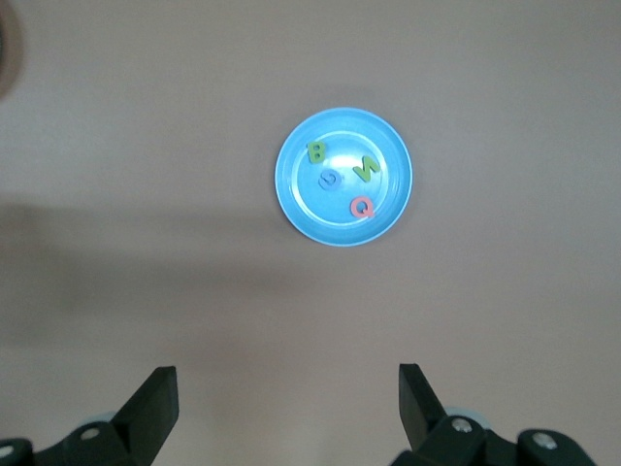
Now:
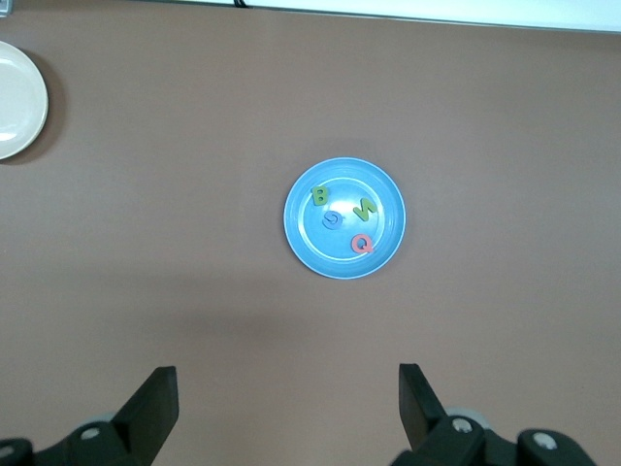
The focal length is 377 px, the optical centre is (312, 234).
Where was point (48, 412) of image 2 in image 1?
[30, 376]
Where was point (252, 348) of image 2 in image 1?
[241, 316]
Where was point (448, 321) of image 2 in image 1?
[453, 293]
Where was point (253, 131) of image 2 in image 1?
[241, 75]
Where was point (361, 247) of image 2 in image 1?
[361, 210]
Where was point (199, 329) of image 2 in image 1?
[184, 296]
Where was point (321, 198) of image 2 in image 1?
[318, 155]
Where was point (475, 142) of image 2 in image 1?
[498, 92]
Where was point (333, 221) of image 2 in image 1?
[330, 182]
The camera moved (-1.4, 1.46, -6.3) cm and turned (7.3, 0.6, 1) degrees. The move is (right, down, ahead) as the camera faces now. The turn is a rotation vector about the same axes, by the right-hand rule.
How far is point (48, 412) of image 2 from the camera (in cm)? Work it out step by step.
In image 1: (30, 376)
Lens distortion: small
With the camera's turn undone = (30, 376) rotated by (-7.3, -0.6, -1) degrees = (10, 441)
Disparity in x = 10 − 48 = -38 px
Pixels from centre = 10 − 312 = -302 px
Depth = (focal length × move right − pixels from centre × move ahead) ÷ disparity = (377 × (-1.4) − (-302) × (-6.3)) ÷ (-38) = (-527.8 − 1902.6) ÷ (-38) = -2430.4 ÷ (-38) = 64.0 cm
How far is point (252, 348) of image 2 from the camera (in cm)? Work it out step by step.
In image 1: (241, 316)
Lens distortion: small
With the camera's turn undone = (241, 316) rotated by (-7.3, -0.6, -1) degrees = (236, 370)
Disparity in y = 370 − 348 = 22 px
Pixels from centre = 370 − 234 = 136 px
Depth = (focal length × move down − pixels from centre × move ahead) ÷ disparity = (377 × 1.46 − 136 × (-6.3)) ÷ 22 = (550.42 − (-856.8)) ÷ 22 = 1407.22 ÷ 22 = 64.0 cm
